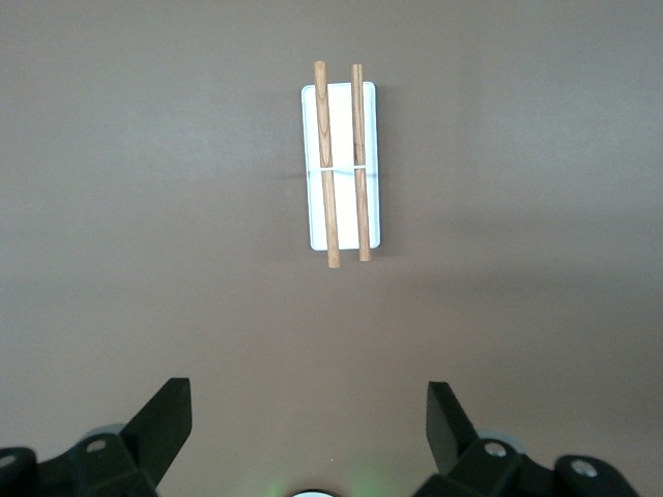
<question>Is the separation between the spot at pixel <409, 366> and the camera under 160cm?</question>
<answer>Yes</answer>
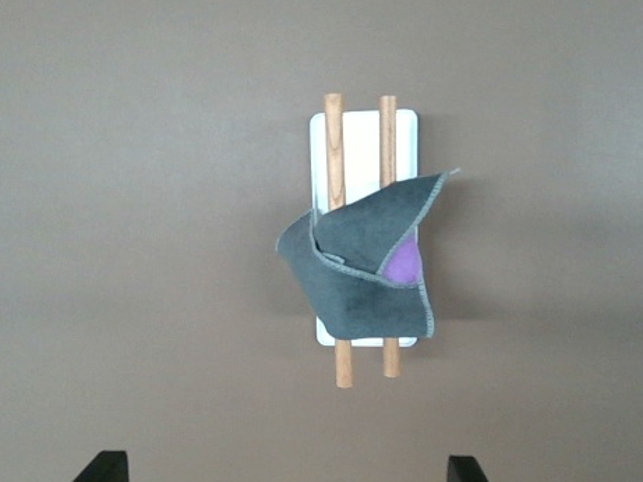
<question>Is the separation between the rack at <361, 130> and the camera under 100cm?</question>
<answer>Yes</answer>
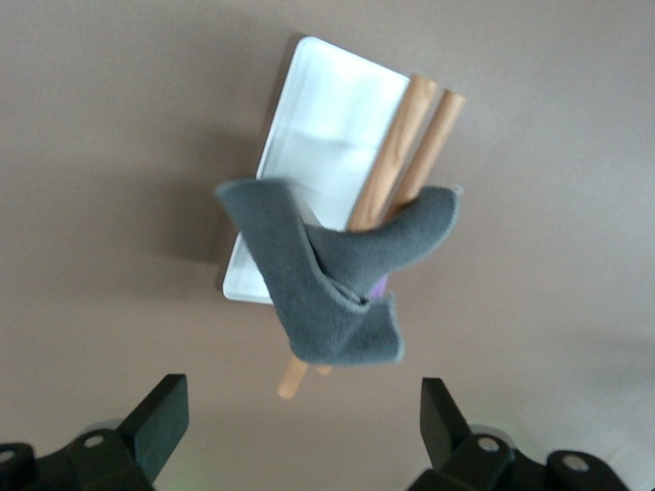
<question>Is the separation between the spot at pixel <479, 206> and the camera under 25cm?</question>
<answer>No</answer>
